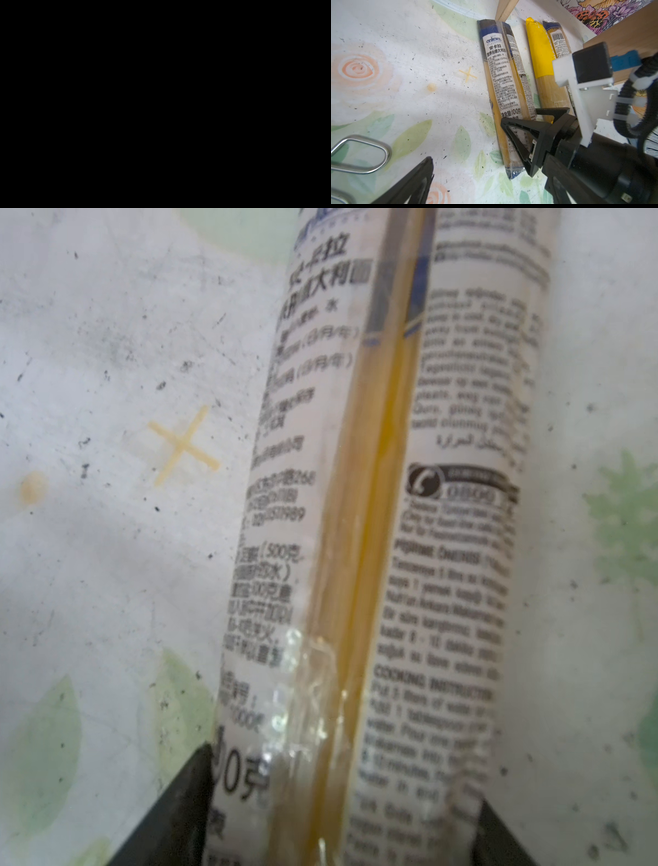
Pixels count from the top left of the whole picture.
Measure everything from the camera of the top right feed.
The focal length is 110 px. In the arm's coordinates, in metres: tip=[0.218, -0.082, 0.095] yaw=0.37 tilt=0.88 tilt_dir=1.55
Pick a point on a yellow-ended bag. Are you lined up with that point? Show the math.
Yellow-ended bag: at (541, 53)
Going straight down, the gripper lands at: (463, 154)
Error right in the image ≈ 0.166 m
Error up in the image ≈ 0.203 m
Image right, in the arm's axes = (cos(yaw), sin(yaw)) = (cos(0.37), sin(0.37)) = (0.932, 0.362)
Image up, in the arm's axes = (-sin(yaw), cos(yaw)) = (-0.362, 0.932)
Move = error right × image right + error up × image up = 0.166 × (0.932, 0.362) + 0.203 × (-0.362, 0.932) = (0.081, 0.249) m
Target = tip + move = (0.218, -0.082) + (0.081, 0.249) = (0.299, 0.167) m
Distance to move = √(0.081² + 0.249²) = 0.262 m
Lined up (within 0.02 m)? 0.262 ≥ 0.02, so no
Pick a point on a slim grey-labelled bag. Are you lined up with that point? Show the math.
Slim grey-labelled bag: at (559, 42)
Going straight down, the gripper lands at: (463, 154)
Error right in the image ≈ 0.245 m
Error up in the image ≈ 0.264 m
Image right, in the arm's axes = (cos(yaw), sin(yaw)) = (cos(0.37), sin(0.37)) = (0.932, 0.362)
Image up, in the arm's axes = (-sin(yaw), cos(yaw)) = (-0.362, 0.932)
Move = error right × image right + error up × image up = 0.245 × (0.932, 0.362) + 0.264 × (-0.362, 0.932) = (0.133, 0.335) m
Target = tip + move = (0.218, -0.082) + (0.133, 0.335) = (0.351, 0.253) m
Distance to move = √(0.133² + 0.335²) = 0.360 m
Lined up (within 0.02 m)? 0.360 ≥ 0.02, so no
